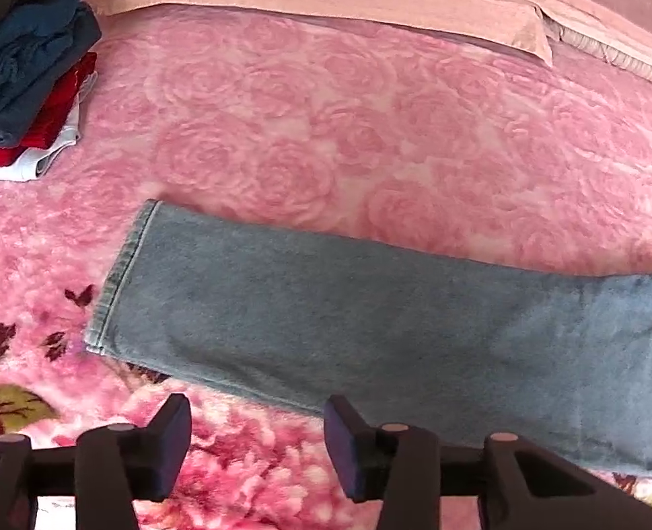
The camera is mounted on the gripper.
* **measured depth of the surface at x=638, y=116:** 0.79 m
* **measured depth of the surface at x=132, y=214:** 0.48 m
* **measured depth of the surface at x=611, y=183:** 0.67 m
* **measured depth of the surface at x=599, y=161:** 0.69 m
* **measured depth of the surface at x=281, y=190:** 0.54 m
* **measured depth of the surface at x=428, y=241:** 0.54 m
